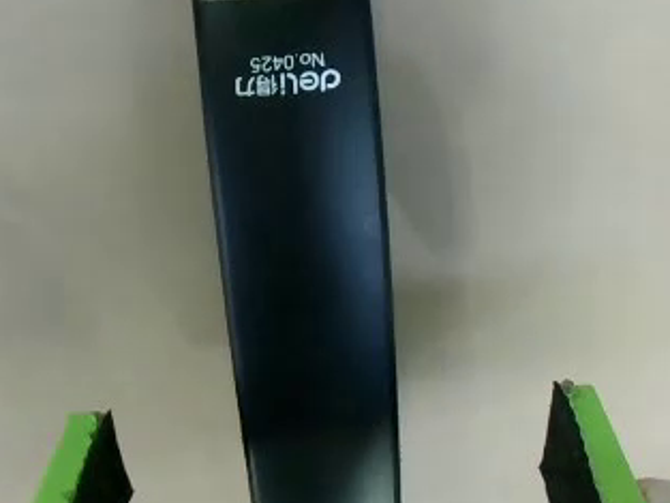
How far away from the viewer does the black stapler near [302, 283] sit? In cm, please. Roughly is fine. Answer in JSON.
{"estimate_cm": 13}
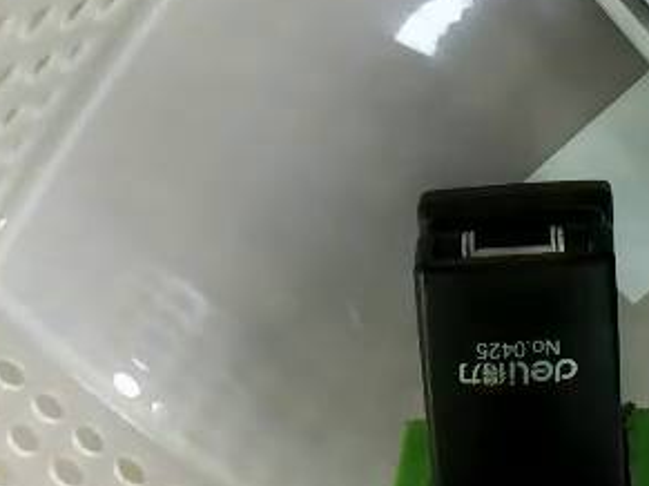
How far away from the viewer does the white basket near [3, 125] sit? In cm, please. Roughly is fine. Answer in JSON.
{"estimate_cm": 15}
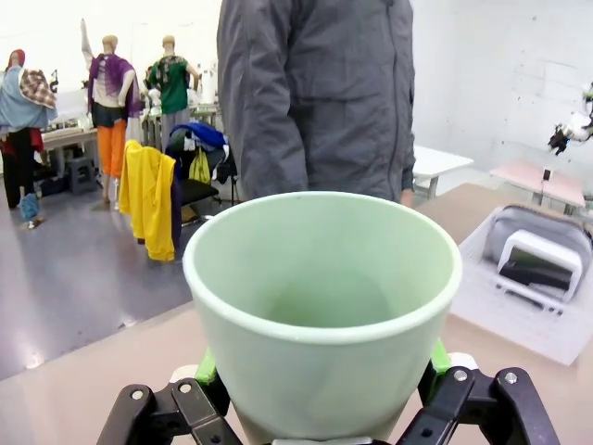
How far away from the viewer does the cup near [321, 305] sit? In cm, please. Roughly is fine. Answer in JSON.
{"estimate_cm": 14}
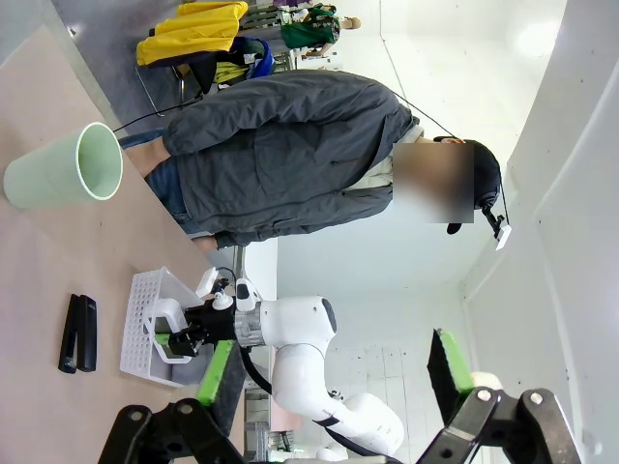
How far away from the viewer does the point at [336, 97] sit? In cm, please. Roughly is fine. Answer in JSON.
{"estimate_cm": 78}
